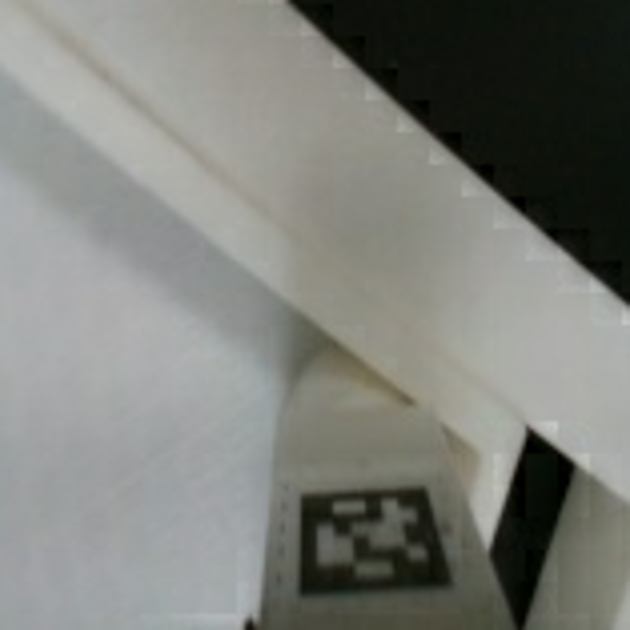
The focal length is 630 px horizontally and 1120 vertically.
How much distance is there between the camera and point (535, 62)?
0.470 ft

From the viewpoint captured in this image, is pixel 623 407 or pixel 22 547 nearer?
pixel 623 407

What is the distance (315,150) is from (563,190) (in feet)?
0.218

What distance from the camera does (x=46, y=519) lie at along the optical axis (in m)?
0.150

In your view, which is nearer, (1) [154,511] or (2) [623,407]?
(2) [623,407]

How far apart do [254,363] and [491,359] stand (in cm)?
5.5

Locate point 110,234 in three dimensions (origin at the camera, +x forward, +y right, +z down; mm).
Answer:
(142, -45, -10)

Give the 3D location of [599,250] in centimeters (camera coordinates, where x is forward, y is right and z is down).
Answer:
(14.9, 6.8, -0.9)

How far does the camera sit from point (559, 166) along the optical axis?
0.480 ft

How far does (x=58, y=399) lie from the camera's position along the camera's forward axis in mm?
146

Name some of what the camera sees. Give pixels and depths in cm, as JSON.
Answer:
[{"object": "leg", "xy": [339, 375], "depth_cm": 12.0}, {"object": "tray floor", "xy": [86, 387], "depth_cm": 14.6}]

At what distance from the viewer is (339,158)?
11.6 cm

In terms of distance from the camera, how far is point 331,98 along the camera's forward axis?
0.114 m

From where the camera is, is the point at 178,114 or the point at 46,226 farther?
the point at 46,226

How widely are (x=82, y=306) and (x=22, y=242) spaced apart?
0.56 inches

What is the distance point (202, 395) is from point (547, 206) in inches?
3.32

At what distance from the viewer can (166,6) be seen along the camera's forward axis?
110 millimetres

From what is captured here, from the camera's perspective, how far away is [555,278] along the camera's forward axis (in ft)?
0.396
